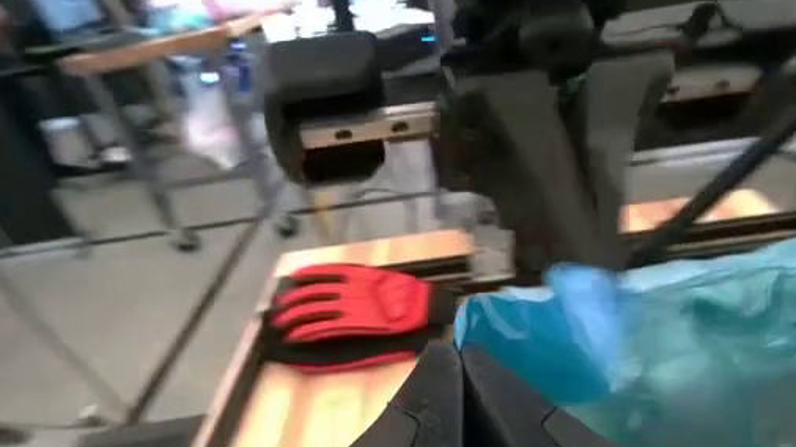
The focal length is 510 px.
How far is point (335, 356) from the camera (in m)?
0.612
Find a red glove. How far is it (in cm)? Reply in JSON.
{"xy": [346, 299], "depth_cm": 63.2}
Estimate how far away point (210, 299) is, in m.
2.250
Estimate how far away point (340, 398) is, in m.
0.584
